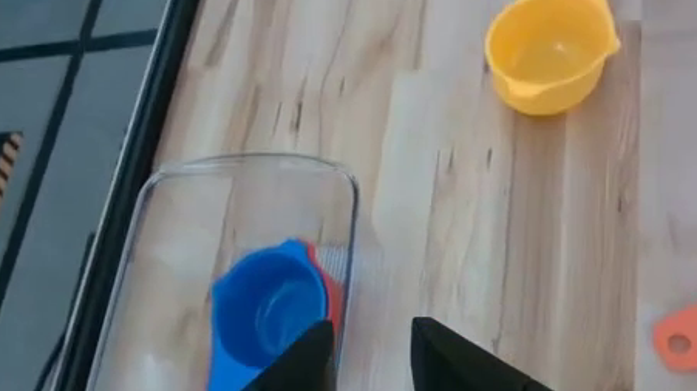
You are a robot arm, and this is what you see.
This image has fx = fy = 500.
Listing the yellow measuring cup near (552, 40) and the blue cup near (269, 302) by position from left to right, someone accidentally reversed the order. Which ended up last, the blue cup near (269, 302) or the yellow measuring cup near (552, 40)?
the blue cup

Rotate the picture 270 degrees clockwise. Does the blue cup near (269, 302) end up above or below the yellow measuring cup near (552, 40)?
below

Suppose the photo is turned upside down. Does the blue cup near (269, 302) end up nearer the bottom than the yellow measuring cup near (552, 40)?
no

